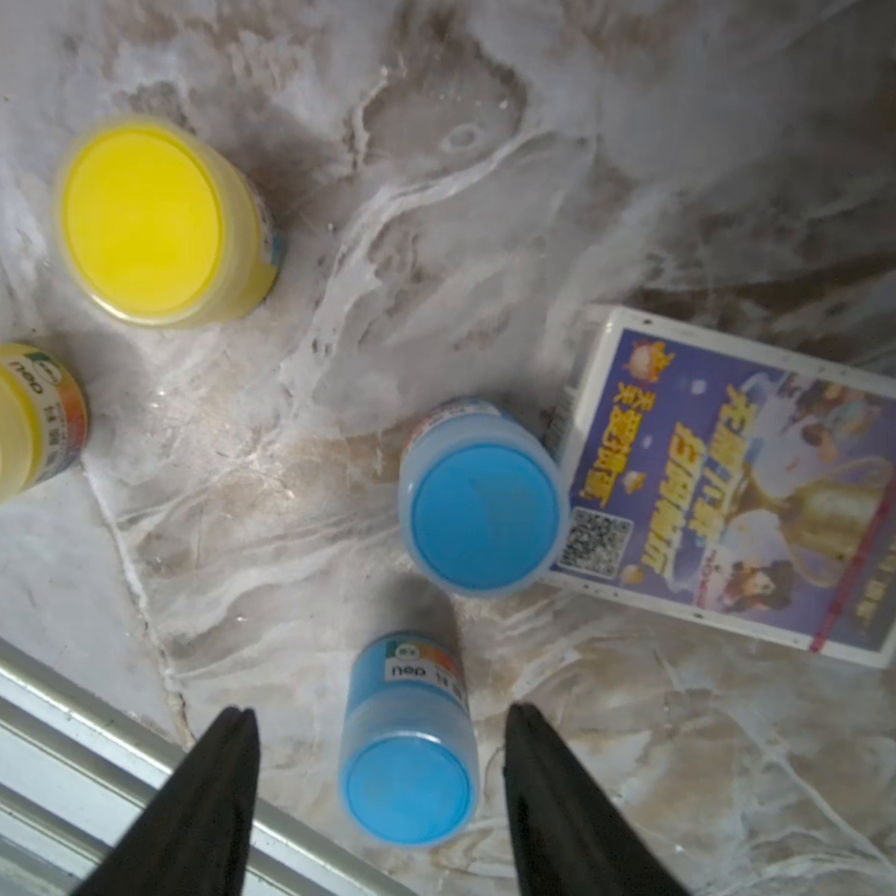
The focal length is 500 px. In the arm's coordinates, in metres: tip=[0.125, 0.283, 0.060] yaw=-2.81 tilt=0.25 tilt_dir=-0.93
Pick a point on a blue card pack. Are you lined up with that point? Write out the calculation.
Blue card pack: at (777, 488)
Spot straight below the gripper: (397, 598)
Offset right in the picture ≈ 0.083 m
Offset up in the picture ≈ 0.039 m
Picture right, in the arm's axes = (cos(yaw), sin(yaw)) = (cos(-2.81), sin(-2.81)) = (-0.946, -0.326)
Picture up, in the arm's axes = (-sin(yaw), cos(yaw)) = (0.326, -0.946)
Move = offset right × picture right + offset up × picture up = 0.083 × (-0.946, -0.326) + 0.039 × (0.326, -0.946) = (-0.066, -0.064) m
Goal = tip + move = (0.125, 0.283) + (-0.066, -0.064) = (0.059, 0.219) m
Length of the move = √((-0.066)² + (-0.064)²) = 0.092 m
Lined up (within 0.02 m)? 0.092 ≥ 0.02, so no
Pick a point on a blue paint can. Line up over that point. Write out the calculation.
Blue paint can: at (408, 784)
Spot straight below the gripper: (397, 598)
Offset right in the picture ≈ 0.004 m
Offset up in the picture ≈ -0.026 m
Picture right, in the arm's axes = (cos(yaw), sin(yaw)) = (cos(-2.81), sin(-2.81)) = (-0.946, -0.326)
Picture up, in the arm's axes = (-sin(yaw), cos(yaw)) = (0.326, -0.946)
Move = offset right × picture right + offset up × picture up = 0.004 × (-0.946, -0.326) + (-0.026) × (0.326, -0.946) = (-0.012, 0.023) m
Goal = tip + move = (0.125, 0.283) + (-0.012, 0.023) = (0.113, 0.306) m
Length of the move = √((-0.012)² + 0.023²) = 0.026 m
Already lined up (within 0.02 m)? 0.026 ≥ 0.02, so no
